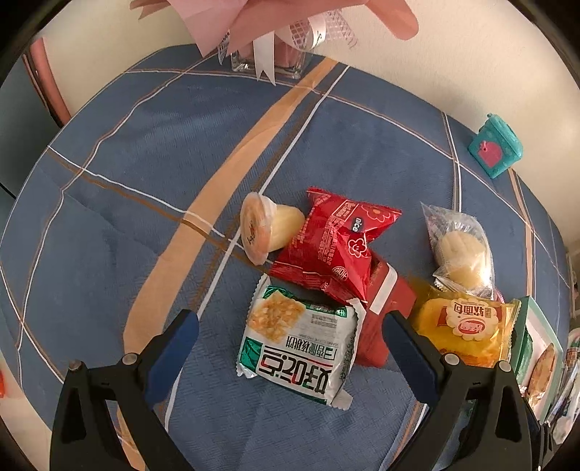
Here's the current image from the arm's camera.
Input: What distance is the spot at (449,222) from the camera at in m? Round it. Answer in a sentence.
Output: The depth is 0.15 m.
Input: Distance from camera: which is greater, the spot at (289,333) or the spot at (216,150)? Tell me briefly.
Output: The spot at (216,150), I'd say.
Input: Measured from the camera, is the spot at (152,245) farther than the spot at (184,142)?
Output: No.
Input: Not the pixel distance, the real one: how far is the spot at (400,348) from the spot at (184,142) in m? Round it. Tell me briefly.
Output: About 0.24 m apart.
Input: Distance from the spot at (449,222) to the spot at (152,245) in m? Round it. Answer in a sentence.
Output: It's about 0.24 m.
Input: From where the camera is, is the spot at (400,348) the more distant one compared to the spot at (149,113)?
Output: No.
